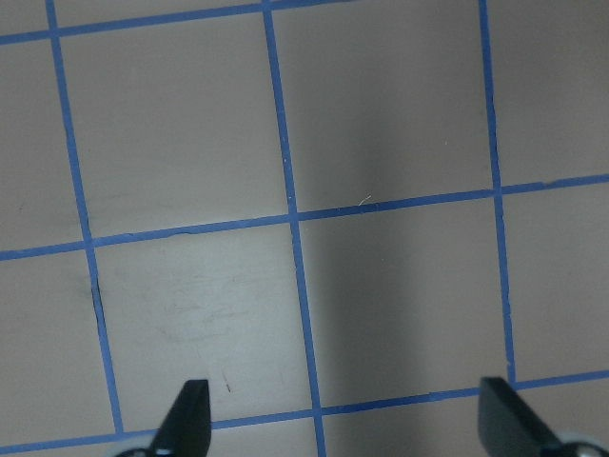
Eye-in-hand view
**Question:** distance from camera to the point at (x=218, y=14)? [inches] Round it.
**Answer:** Around 20in.

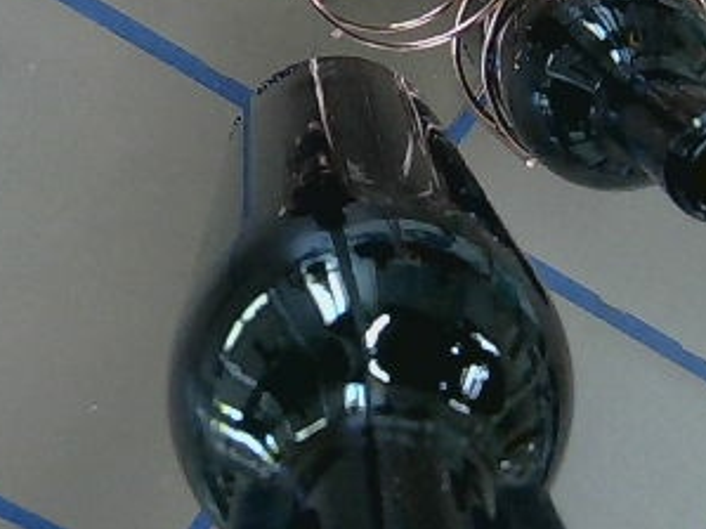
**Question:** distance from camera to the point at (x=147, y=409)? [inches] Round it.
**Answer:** Around 22in.

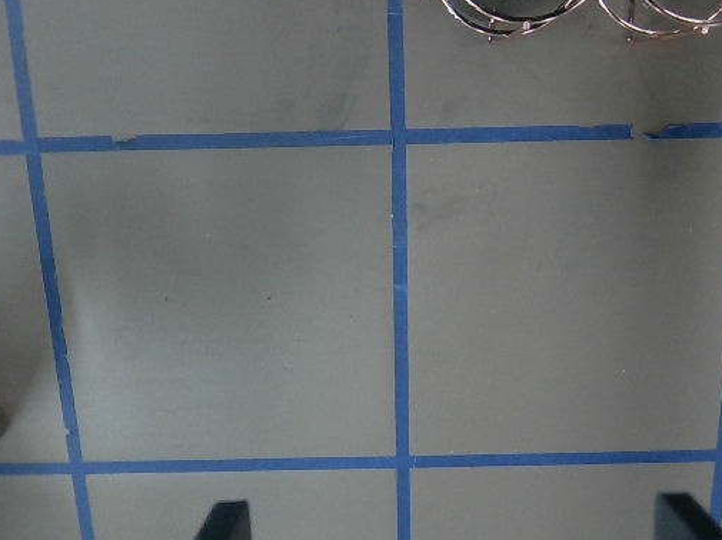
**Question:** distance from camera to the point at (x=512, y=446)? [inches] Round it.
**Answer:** Around 19in.

